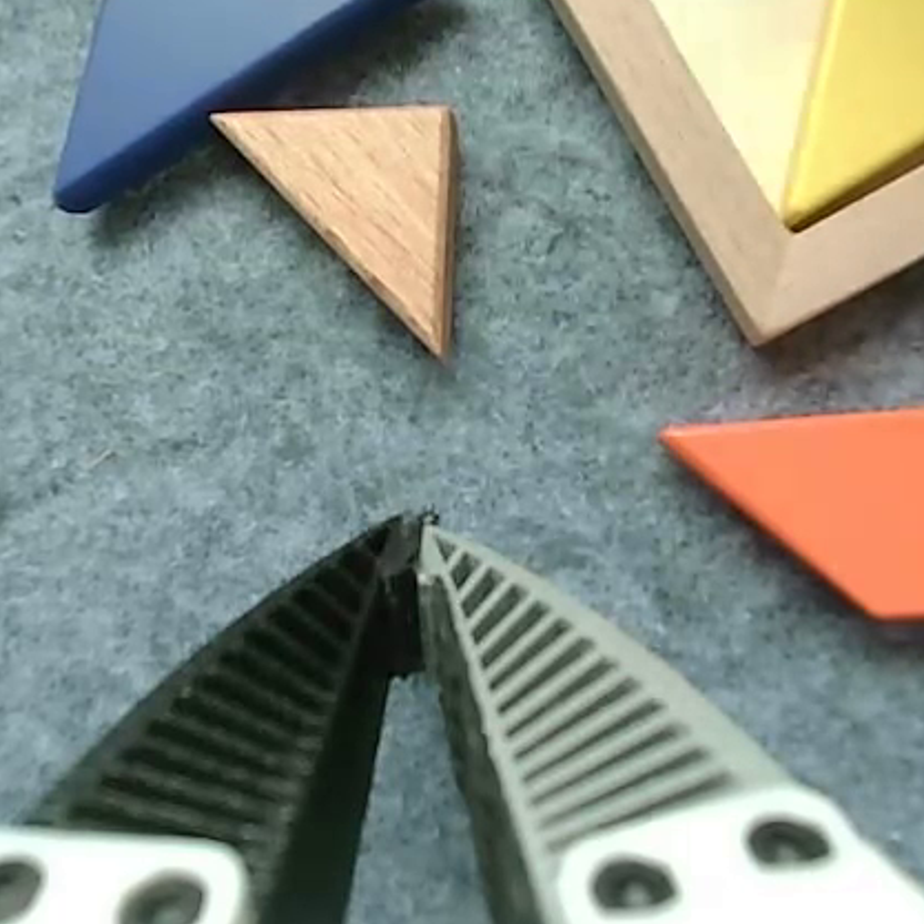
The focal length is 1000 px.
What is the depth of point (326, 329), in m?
0.143
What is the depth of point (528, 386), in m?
0.138
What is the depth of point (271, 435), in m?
0.142
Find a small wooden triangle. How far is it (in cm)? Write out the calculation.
Location: (364, 173)
Edge pixels: (325, 240), (453, 118)
Span in the image = √((453 - 325)² + (240 - 118)²) = 177 px
Physical span ≈ 2.4 cm
Depth = focal length · physical span / span in the image = 1000 · 2.4 / 177 = 13.6 cm
